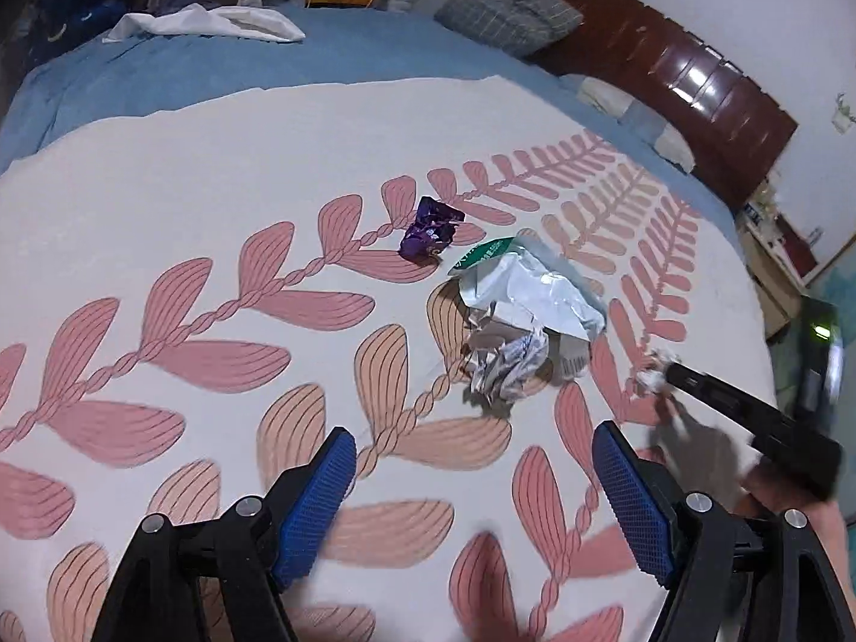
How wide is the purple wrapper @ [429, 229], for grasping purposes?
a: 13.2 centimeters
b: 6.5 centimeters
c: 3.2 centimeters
c
